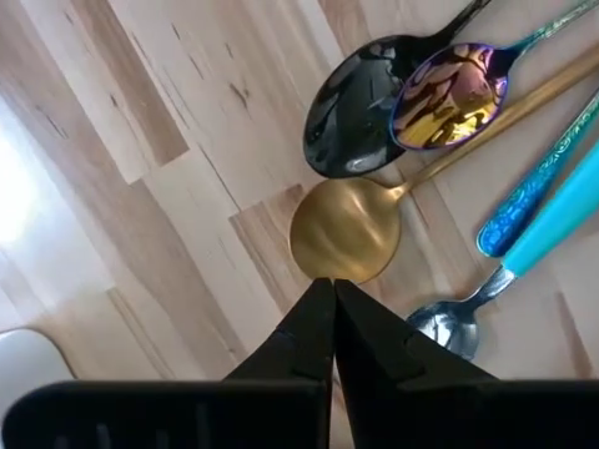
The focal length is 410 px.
Who's closer to the camera, the iridescent purple spoon seen at (453, 92) or the silver spoon seen at (444, 327)?
=> iridescent purple spoon
Could you figure out which of point (378, 168) and point (142, 245) is farther away?
=> point (142, 245)
How far is the black spoon seen at (348, 119) from me, looking through this camera, in mm? Digits only.
=> 176
The gold spoon seen at (347, 235) or point (89, 258), which one's closer?
=> gold spoon seen at (347, 235)
How far into the scene is point (4, 261), counting from the camera, in mm? Digits only.
=> 261
Point (154, 112) is less than 100mm from camera, true?
=> Nope.
What's the camera depth reading for point (146, 64), in mm? Digits only.
=> 199
